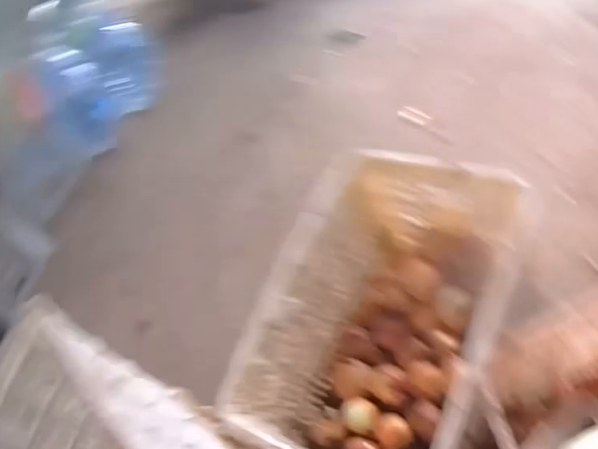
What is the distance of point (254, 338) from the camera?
74.8 cm

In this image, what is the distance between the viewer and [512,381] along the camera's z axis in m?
0.70

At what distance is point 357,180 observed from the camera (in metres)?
0.82

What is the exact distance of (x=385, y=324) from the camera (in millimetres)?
878

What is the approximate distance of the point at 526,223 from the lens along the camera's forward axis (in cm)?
67.0

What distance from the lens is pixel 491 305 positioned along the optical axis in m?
0.62
